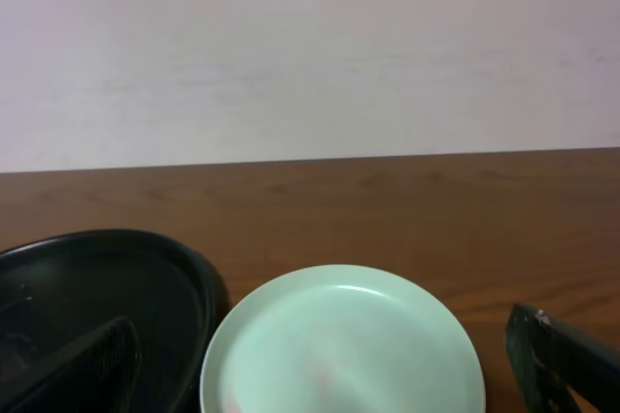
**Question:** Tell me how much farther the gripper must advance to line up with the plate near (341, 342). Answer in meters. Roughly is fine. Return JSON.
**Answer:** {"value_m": 0.15}

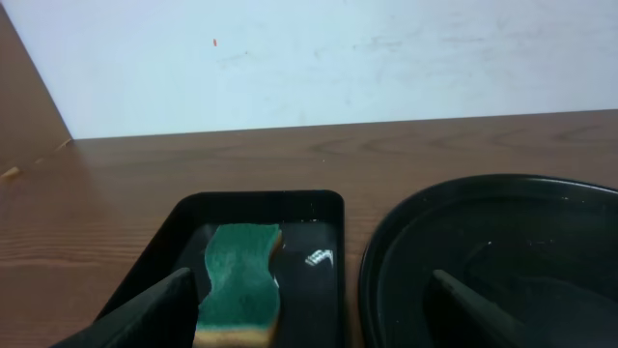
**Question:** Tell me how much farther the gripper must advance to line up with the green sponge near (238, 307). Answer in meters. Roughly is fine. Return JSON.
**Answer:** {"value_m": 0.10}

